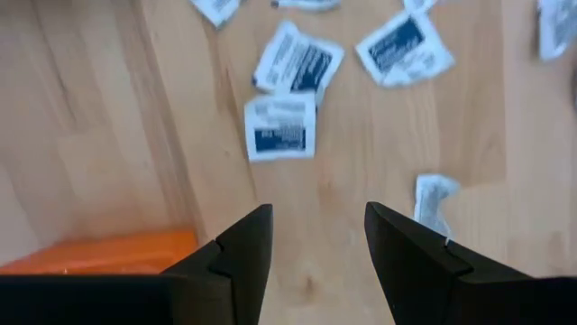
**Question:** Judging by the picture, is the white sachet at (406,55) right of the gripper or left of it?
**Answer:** right

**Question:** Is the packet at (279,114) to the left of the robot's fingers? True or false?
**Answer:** True.

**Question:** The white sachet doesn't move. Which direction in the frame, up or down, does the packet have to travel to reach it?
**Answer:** up

